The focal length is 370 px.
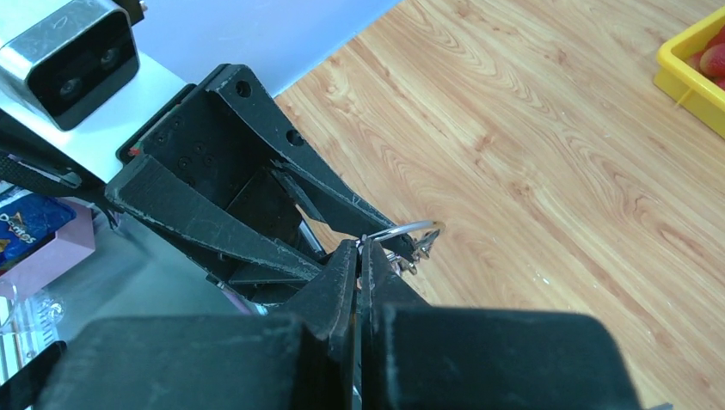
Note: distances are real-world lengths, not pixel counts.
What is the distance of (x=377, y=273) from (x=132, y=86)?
0.448 feet

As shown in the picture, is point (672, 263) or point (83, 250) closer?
point (672, 263)

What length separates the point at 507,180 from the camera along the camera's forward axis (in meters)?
0.518

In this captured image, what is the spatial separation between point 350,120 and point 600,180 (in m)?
0.377

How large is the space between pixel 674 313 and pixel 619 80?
318 millimetres

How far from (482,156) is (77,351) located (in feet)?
1.809

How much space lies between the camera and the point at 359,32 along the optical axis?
0.679 metres

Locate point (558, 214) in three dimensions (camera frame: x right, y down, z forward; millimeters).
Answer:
(258, 12, 486)

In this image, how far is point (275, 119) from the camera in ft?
0.571

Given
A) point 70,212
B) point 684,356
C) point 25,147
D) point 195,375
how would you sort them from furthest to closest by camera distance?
point 70,212, point 684,356, point 25,147, point 195,375

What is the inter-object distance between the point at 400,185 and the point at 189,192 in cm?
42.8

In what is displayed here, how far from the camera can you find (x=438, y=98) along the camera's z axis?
0.590 meters

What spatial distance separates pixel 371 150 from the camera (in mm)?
591

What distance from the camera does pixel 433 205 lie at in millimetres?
534

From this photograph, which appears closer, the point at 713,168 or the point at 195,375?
the point at 195,375

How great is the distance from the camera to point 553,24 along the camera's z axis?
58.0cm

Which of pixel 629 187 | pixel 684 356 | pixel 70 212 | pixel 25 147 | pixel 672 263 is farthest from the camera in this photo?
pixel 70 212

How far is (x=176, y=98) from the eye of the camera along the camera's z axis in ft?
0.525

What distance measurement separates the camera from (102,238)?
671 mm

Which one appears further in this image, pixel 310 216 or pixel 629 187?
pixel 629 187

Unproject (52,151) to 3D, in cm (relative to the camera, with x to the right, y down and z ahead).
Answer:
(-15.0, -2.6, 17.5)

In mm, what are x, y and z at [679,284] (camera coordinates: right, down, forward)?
(366, 92, 426)

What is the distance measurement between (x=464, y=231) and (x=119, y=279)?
587 mm
